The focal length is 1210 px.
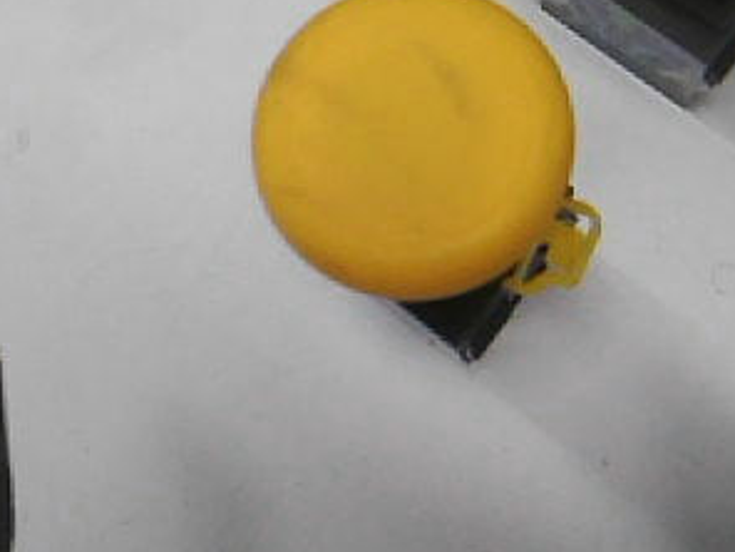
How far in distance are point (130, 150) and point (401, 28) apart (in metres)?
0.090

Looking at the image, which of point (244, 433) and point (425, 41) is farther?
point (244, 433)

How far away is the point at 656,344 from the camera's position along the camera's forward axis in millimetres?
204

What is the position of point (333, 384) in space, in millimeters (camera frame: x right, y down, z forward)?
(-6, 18, 208)

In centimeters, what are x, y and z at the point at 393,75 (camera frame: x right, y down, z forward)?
(0.3, -2.3, 14.1)

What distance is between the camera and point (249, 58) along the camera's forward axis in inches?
8.65

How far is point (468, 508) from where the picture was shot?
203 millimetres

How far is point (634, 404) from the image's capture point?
20.3 cm

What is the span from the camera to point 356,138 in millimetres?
140

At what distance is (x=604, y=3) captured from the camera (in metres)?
0.194

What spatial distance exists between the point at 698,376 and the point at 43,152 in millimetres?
121

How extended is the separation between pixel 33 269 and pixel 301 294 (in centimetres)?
4.8

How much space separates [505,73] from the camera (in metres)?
0.140

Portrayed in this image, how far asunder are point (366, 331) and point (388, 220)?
0.073 metres

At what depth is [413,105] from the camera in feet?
0.460

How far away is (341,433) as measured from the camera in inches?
8.14

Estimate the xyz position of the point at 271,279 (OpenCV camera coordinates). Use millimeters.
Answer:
(-17, 1, 212)

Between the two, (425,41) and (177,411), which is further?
(177,411)

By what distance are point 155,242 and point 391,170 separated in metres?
0.086

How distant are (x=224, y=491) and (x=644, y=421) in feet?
0.230
